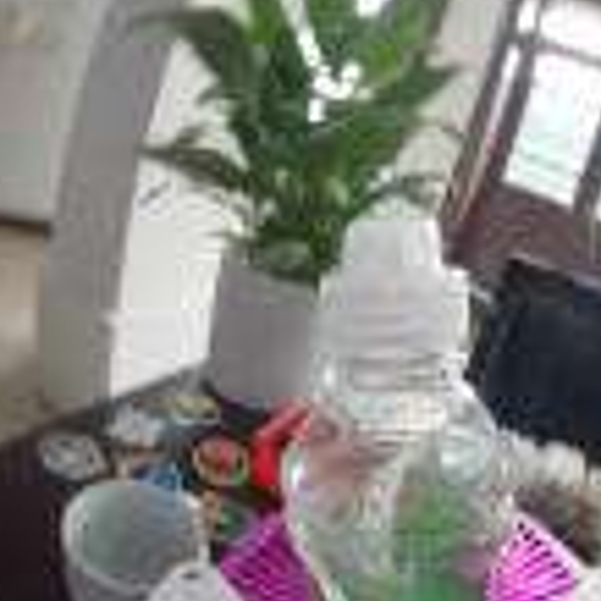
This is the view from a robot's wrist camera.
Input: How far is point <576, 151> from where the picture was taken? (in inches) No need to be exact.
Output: That's 113 inches.
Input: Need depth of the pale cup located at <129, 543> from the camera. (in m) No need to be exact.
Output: Close to 0.27 metres.
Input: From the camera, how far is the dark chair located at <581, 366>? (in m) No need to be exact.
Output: Maybe 0.75 metres.
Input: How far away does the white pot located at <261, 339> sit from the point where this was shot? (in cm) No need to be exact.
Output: Somewhere near 50 centimetres.
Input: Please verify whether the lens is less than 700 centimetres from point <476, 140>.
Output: Yes
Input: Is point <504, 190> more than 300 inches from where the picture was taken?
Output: No
